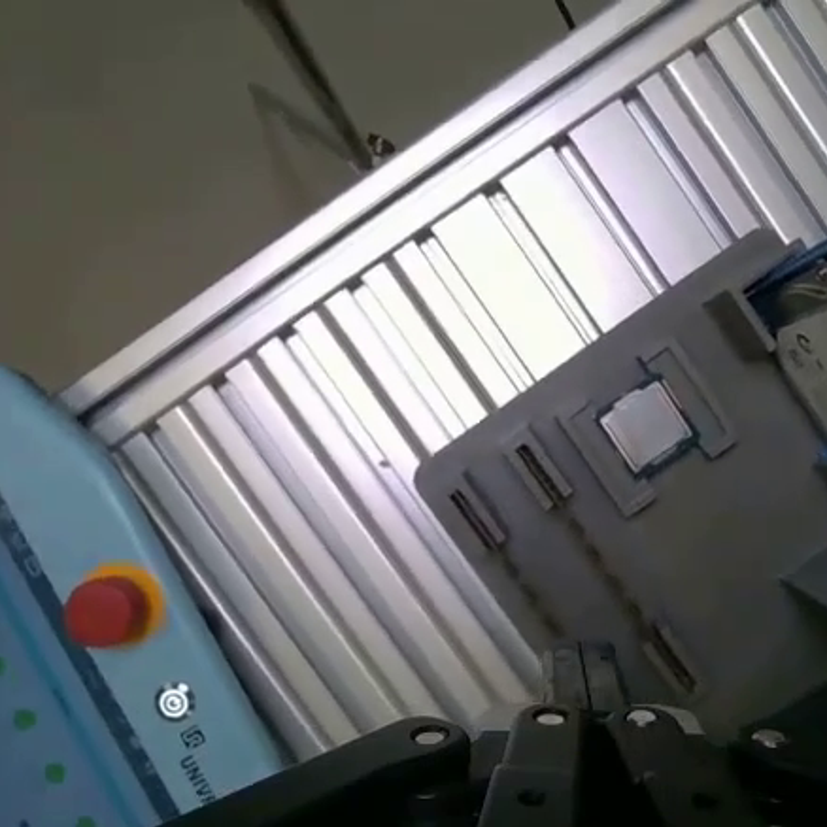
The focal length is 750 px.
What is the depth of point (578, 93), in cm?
34.8
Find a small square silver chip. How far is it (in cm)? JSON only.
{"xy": [644, 423], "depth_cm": 33.9}
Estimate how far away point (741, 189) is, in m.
0.354
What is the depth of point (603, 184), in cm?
35.1
